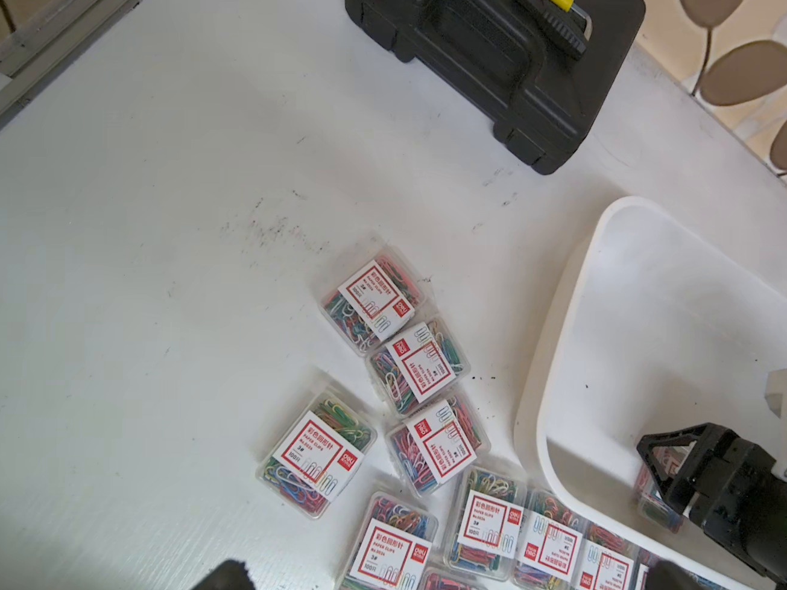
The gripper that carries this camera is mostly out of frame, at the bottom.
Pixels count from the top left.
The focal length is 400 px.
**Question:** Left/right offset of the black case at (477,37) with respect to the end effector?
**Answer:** 0.9 inches to the right.

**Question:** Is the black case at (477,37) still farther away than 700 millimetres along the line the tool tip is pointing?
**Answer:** No.

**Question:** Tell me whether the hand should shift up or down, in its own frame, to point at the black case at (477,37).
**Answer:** Up.

